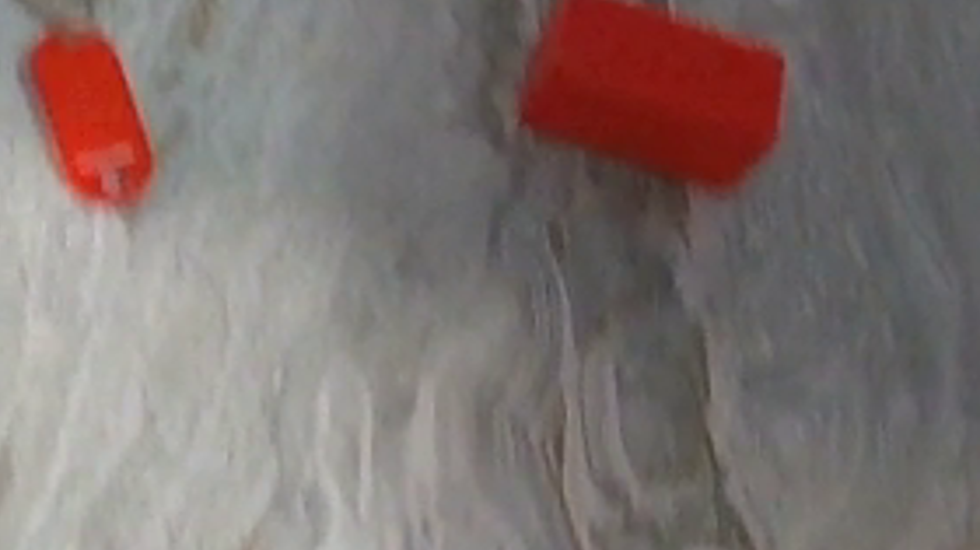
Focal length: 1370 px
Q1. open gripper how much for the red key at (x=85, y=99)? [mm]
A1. 22 millimeters.

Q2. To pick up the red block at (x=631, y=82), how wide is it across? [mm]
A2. 38 millimeters.

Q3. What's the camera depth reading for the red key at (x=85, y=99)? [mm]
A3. 331 millimeters.

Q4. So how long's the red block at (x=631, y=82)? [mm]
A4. 63 millimeters.

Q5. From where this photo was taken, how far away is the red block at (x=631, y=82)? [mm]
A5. 338 millimeters.

